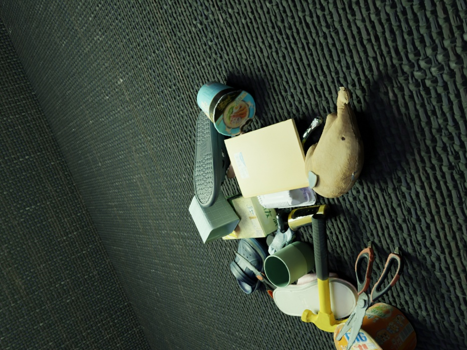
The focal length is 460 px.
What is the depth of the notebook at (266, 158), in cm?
99.9
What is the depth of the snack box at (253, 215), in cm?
124.8
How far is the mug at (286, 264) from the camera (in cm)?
111.0
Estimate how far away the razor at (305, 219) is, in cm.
104.7
